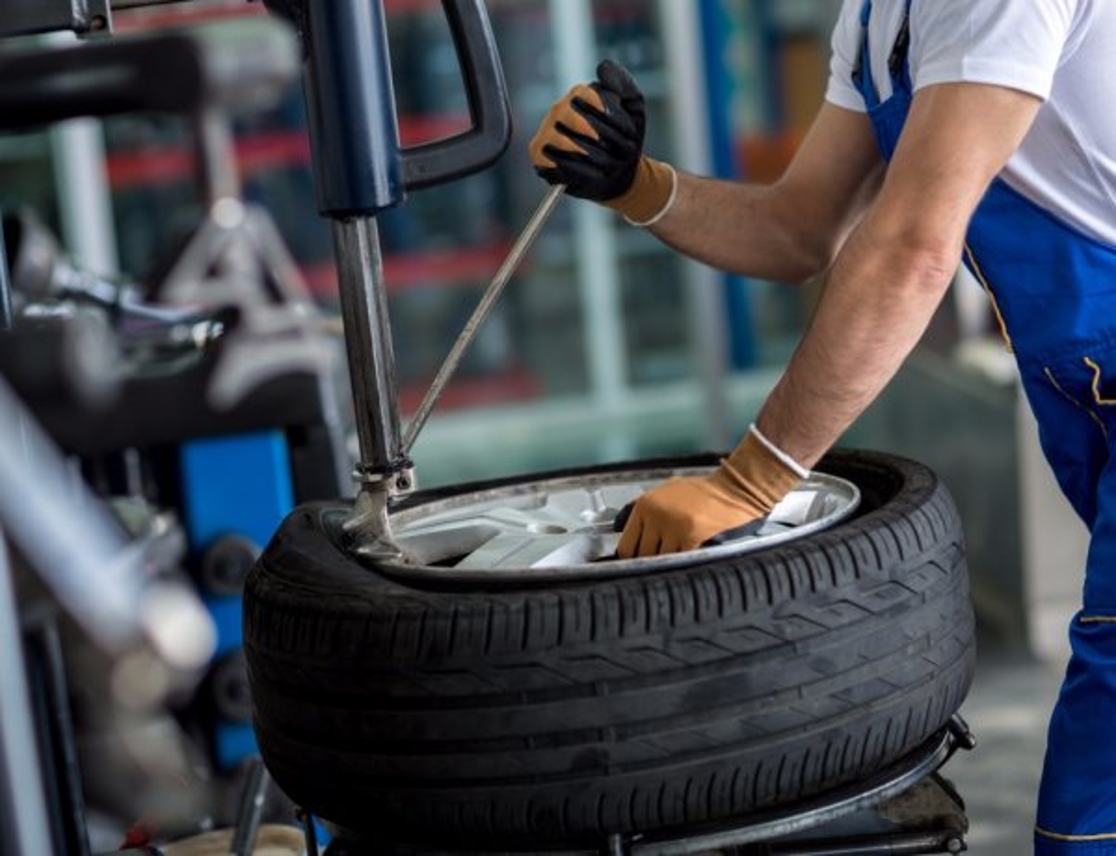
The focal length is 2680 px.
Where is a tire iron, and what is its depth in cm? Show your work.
Position in the image: (482, 311)
Endpoints: (404, 453), (558, 185)
Apparent size = √((558 − 404)² + (453 − 185)²) = 309 px
Actual size ≈ 28.3 cm
Depth = focal length × actual size ÷ apparent size = 2680 × 28.3 ÷ 309 = 245.4 cm
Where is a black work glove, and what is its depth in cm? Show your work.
Position in the image: (603, 146)
Endpoints: (570, 90), (648, 220)
Apparent size = √((648 − 570)² + (220 − 90)²) = 152 px
Actual size ≈ 15.3 cm
Depth = focal length × actual size ÷ apparent size = 2680 × 15.3 ÷ 152 = 269.8 cm
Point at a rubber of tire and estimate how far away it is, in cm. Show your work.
Position in the image: (607, 676)
Endpoints: (255, 721), (969, 631)
Apparent size = √((969 − 255)² + (721 − 631)²) = 720 px
Actual size ≈ 57.0 cm
Depth = focal length × actual size ÷ apparent size = 2680 × 57.0 ÷ 720 = 212.2 cm
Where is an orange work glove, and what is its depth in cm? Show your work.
Position in the image: (711, 501)
Endpoints: (616, 549), (791, 460)
Apparent size = √((791 − 616)² + (549 − 460)²) = 196 px
Actual size ≈ 17.0 cm
Depth = focal length × actual size ÷ apparent size = 2680 × 17.0 ÷ 196 = 232.4 cm
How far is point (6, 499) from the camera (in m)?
1.835
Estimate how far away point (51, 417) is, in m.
3.498
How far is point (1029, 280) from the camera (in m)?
2.525
